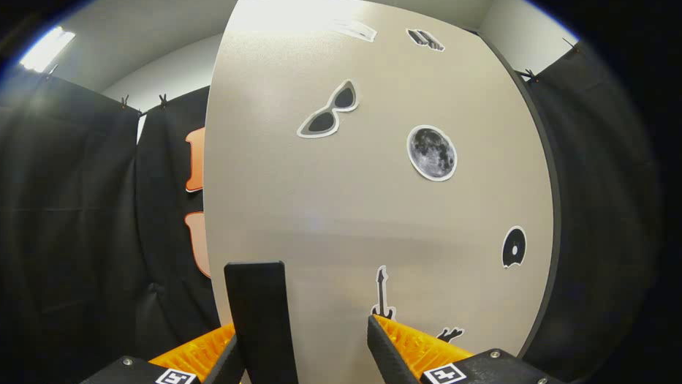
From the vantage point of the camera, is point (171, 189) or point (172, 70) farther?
point (172, 70)

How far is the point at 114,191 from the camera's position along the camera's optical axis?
63.1cm

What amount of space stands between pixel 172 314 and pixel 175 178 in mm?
639

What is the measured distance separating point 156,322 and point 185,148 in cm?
82.0

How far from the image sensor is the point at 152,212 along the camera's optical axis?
72.5cm

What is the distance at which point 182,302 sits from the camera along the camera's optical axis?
2.262 feet

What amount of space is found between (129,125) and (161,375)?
1.21 meters

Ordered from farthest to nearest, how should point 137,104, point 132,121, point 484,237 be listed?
point 137,104 → point 132,121 → point 484,237

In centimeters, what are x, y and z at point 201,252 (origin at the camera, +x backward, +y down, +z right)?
(-71.1, 23.4, -48.7)

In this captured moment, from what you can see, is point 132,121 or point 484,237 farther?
point 132,121

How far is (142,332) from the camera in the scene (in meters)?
0.53

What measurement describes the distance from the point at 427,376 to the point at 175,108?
1.16m

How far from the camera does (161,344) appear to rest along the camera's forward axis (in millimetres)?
563

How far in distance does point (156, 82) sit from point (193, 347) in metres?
1.54

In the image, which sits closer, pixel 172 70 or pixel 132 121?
pixel 132 121

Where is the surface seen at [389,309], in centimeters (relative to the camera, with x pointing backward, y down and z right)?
(-14.7, 9.3, 3.7)

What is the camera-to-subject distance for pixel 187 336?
653mm

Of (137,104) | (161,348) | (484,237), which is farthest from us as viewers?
(137,104)

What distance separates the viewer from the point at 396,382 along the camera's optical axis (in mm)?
73

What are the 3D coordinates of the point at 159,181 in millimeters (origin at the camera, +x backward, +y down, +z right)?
(-743, -72, -699)

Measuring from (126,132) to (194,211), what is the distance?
592 millimetres

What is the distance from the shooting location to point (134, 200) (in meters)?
0.72

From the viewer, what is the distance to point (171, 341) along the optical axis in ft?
1.98
